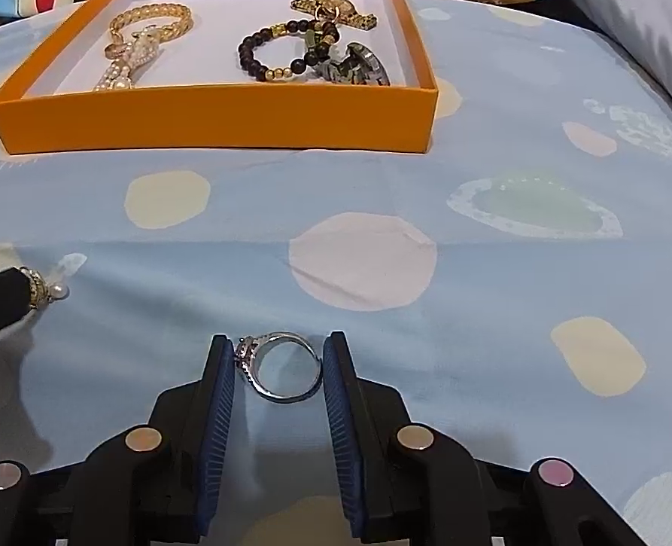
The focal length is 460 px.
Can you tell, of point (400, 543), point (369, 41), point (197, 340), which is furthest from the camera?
point (369, 41)

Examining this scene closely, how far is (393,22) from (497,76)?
0.242 feet

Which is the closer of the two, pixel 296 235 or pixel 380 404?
pixel 380 404

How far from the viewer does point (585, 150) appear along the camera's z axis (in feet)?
0.647

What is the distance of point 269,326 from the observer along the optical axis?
13.9cm

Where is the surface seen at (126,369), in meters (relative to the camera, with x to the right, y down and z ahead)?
(-0.062, 0.030, 0.128)

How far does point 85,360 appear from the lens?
129 mm

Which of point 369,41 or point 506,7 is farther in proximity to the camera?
point 506,7

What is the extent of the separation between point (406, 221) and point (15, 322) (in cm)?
13.9

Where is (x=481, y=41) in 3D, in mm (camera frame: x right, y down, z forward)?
(98, -145, 263)

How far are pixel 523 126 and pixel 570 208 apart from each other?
0.056 metres

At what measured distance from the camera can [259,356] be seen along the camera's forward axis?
0.132m

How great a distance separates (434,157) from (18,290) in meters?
0.166

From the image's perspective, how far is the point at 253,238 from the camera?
16.0 cm

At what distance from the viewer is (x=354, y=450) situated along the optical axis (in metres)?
0.081

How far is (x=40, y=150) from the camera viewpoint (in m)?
0.185

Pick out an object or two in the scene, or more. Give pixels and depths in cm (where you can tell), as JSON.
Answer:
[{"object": "orange tray", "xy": [203, 121], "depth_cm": 17.7}, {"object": "silver ring", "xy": [281, 369]}, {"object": "black bead bracelet", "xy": [284, 50]}, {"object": "gold bracelet", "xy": [149, 32]}, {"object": "dark watch", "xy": [357, 63], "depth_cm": 21.5}]

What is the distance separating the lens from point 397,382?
0.426 feet
